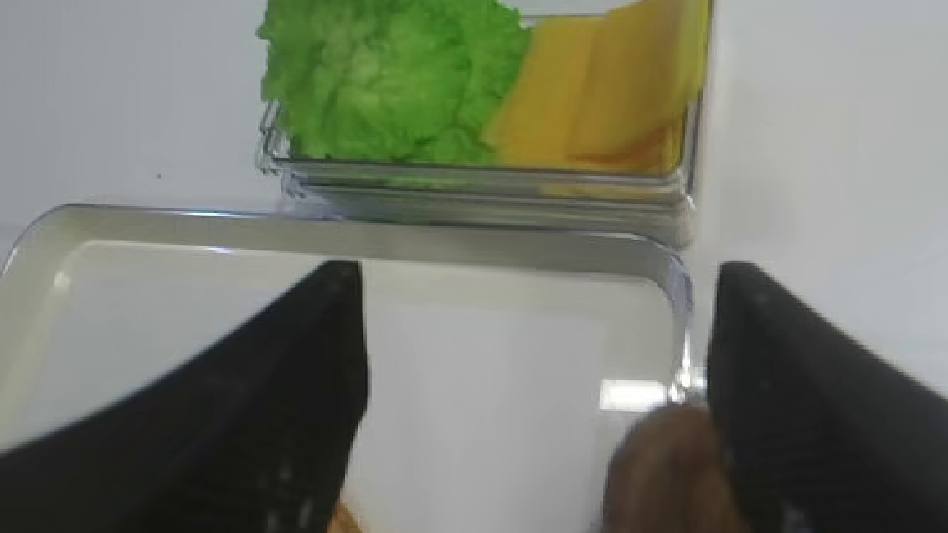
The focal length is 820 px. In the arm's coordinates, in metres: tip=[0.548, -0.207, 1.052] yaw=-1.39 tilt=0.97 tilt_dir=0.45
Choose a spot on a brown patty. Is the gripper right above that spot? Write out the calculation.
Brown patty: pixel (670, 505)
Where the gripper would land: (722, 489)
Gap right in the image ~ -0.015 m
Gap up in the image ~ -0.004 m
Image right, in the arm's axes = (cos(yaw), sin(yaw)) = (cos(-1.39), sin(-1.39)) = (0.180, -0.984)
Image up, in the arm's axes = (-sin(yaw), cos(yaw)) = (0.984, 0.180)
Move = gap right * image right + gap up * image up = -0.015 * (0.180, -0.984) + (-0.004) * (0.984, 0.180) = (-0.007, 0.014) m
Target = tip + move = (0.548, -0.207) + (-0.007, 0.014) = (0.541, -0.193) m
Distance to move = sqrt((-0.007)**2 + 0.014**2) = 0.016 m
Lined up (within 0.02 m)? 0.016 < 0.02, so yes
